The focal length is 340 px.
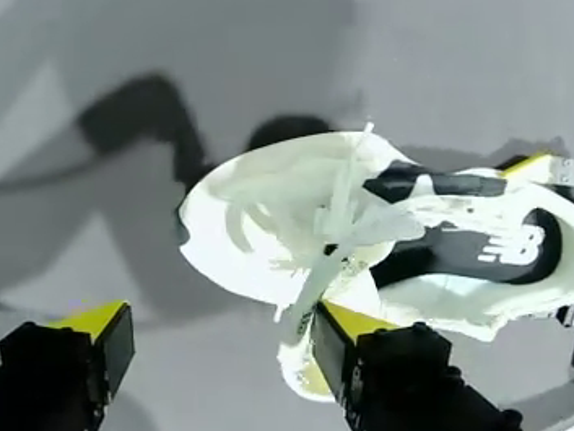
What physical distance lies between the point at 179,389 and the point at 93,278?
0.137 meters

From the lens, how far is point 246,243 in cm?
19.5

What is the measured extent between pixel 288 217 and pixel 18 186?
0.831 ft

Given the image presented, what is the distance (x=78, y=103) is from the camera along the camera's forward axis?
230mm

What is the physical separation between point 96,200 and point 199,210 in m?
0.118

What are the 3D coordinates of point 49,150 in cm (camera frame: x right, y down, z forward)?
(-20.1, -5.2, 23.9)

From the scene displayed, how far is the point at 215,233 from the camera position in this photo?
19.5cm

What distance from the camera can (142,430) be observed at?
0.320 m

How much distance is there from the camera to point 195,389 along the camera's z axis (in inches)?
11.71

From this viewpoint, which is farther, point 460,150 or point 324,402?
point 324,402

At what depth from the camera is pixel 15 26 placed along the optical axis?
209 mm

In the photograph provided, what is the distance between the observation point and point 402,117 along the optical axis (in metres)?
0.233

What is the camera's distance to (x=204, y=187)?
0.196 metres

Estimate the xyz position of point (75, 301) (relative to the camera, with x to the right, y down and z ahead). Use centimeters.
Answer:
(-19.6, 8.8, 27.6)

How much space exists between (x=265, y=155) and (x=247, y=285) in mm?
81

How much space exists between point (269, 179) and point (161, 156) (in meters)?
0.097

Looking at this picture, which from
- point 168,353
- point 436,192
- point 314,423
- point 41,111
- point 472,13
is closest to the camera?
point 436,192

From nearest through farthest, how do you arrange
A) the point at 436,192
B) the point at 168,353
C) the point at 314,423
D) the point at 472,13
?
1. the point at 436,192
2. the point at 472,13
3. the point at 168,353
4. the point at 314,423

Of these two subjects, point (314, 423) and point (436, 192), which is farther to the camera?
point (314, 423)

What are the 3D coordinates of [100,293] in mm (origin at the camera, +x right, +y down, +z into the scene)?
(-164, 75, 272)

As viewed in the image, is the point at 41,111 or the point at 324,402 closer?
the point at 41,111

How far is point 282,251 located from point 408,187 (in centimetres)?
8.1

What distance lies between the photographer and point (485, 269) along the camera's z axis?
21.7 cm
